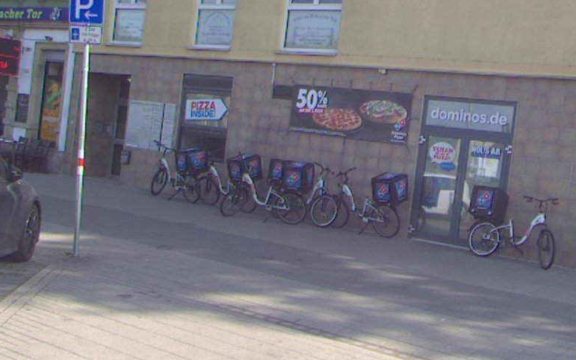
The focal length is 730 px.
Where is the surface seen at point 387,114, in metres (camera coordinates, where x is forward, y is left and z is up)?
(14.84, -2.05, 1.29)

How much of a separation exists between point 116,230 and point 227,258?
2.61 m

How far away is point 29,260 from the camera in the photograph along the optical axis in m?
8.82

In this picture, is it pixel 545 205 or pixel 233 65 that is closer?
pixel 545 205

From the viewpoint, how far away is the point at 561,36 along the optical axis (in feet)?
41.4

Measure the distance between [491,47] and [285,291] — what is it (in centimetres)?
726

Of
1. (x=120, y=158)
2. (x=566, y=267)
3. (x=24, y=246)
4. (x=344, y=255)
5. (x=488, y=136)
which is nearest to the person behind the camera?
(x=24, y=246)

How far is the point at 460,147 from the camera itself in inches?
545

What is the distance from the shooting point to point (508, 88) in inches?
523

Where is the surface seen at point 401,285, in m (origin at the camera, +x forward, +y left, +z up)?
(9.44, -1.49, -1.33)

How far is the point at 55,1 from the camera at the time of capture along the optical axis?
71.1ft

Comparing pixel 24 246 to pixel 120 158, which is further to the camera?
pixel 120 158

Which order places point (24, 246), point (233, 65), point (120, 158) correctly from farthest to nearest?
1. point (120, 158)
2. point (233, 65)
3. point (24, 246)

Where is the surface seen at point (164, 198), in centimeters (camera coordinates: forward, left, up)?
(1739, 279, -41)

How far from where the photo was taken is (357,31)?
50.1ft

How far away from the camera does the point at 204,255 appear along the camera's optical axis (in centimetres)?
1043

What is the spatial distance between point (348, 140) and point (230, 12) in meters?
4.53

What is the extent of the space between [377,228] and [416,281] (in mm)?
4445

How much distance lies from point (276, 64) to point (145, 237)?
6.35 meters

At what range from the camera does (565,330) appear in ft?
24.8

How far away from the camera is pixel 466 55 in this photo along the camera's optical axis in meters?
13.7

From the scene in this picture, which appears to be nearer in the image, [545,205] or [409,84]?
[545,205]

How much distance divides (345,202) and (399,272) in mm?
4618
